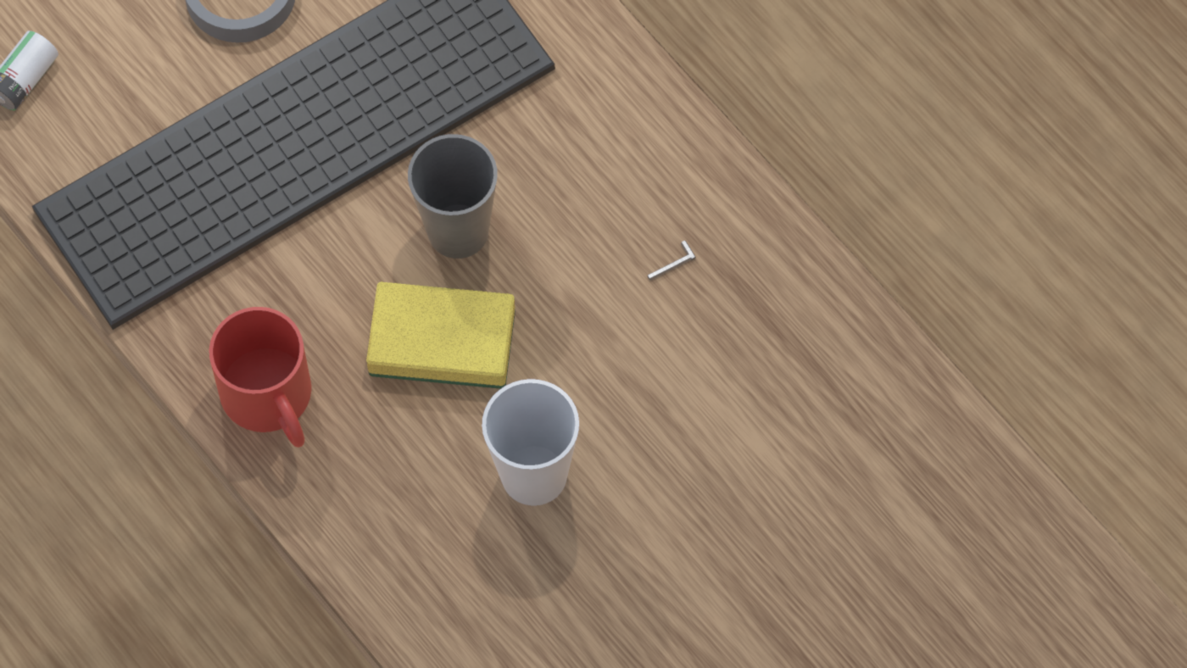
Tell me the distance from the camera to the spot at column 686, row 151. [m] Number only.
3.31
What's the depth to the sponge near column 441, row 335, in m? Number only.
3.22
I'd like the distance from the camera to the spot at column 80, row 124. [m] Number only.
3.33
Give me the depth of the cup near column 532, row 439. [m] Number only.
3.20
